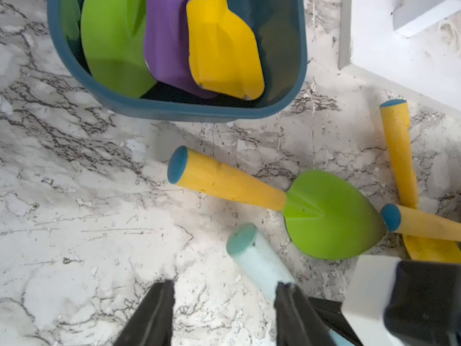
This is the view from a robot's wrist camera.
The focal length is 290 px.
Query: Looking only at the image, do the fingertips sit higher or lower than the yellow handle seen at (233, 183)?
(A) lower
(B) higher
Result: A
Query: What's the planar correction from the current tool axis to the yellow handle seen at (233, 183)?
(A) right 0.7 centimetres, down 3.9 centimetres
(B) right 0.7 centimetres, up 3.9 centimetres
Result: A
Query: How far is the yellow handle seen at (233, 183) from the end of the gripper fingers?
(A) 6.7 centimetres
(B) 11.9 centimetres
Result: B
